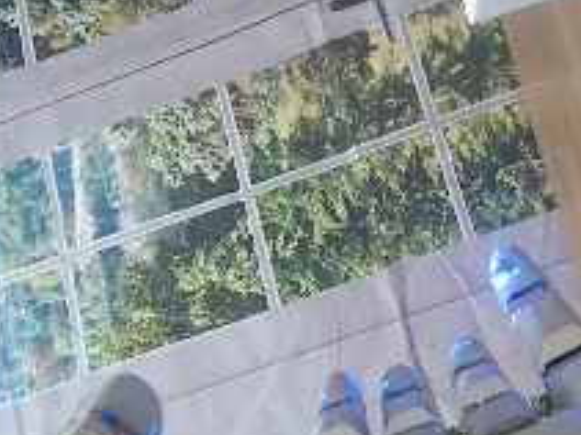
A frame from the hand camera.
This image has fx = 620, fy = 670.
Distance of point (17, 163) from the lens?
A: 1.348 meters
B: 0.718 meters
B: 0.718 meters
Tell me the distance from the viewpoint to point (227, 1).
A: 0.709 meters
B: 0.385 meters
A: 0.709 meters
What's the camera depth reading for point (268, 205)?
A: 1.250 meters
B: 0.317 meters
C: 0.630 meters
C: 0.630 meters
How far is it from point (397, 72) over to point (246, 177)?
A: 0.180 meters
B: 0.115 meters
C: 0.283 meters
D: 0.445 meters
A: 0.180 meters
